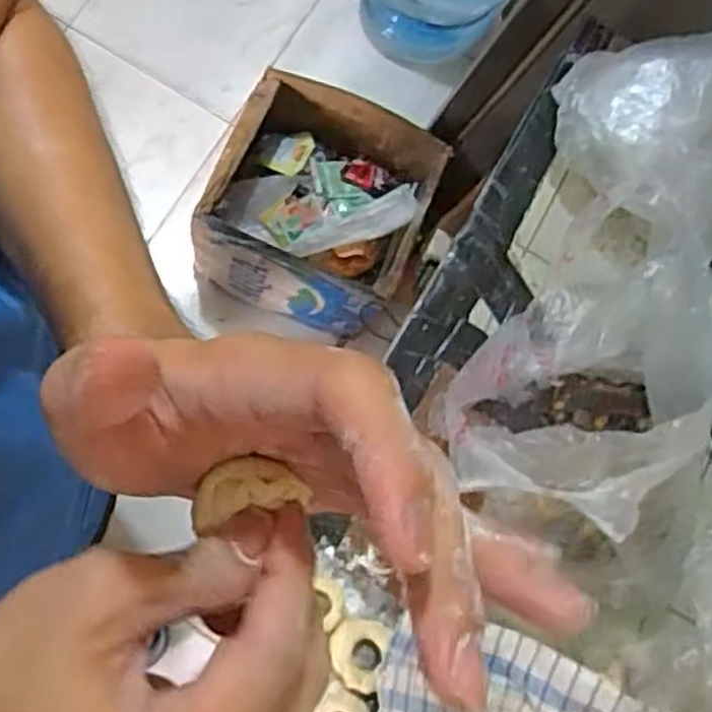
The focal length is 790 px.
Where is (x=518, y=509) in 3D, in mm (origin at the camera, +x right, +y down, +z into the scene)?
(120, 113, 686)

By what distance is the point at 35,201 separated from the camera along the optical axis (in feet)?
0.982

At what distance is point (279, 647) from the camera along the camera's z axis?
22.6 cm

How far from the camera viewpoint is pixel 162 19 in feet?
4.941

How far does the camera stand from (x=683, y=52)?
2.234 ft

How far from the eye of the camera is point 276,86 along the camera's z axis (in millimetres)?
1169

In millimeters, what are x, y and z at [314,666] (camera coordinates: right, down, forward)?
(-15, 86, 243)

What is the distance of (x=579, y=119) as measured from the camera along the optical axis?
70.2 centimetres

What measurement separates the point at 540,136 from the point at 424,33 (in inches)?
32.55

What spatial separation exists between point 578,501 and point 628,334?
170 mm

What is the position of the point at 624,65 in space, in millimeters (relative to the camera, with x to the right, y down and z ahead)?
(223, -253, 692)

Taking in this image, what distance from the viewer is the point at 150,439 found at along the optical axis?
22.0cm

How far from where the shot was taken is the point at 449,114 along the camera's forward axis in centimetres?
116.7

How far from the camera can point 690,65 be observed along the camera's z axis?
662 millimetres
